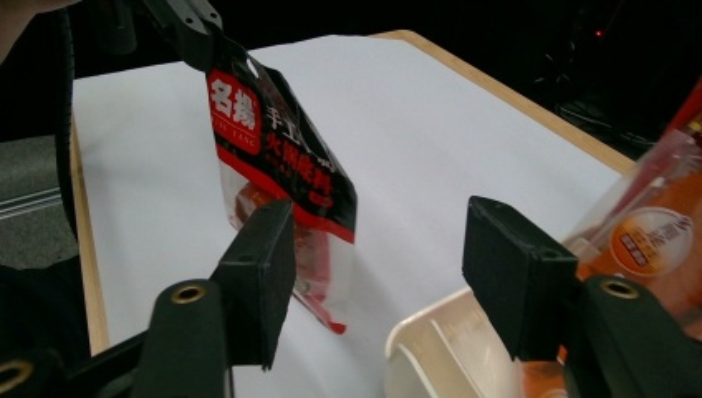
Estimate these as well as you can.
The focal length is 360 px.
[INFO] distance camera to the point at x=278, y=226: 3 inches
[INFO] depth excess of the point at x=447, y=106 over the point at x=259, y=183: 11 inches
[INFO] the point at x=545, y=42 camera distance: 58 inches
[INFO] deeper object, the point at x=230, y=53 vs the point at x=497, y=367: the point at x=497, y=367
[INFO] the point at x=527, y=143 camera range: 17 inches
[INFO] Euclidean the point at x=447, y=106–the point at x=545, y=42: 52 inches
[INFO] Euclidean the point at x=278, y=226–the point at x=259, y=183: 5 inches
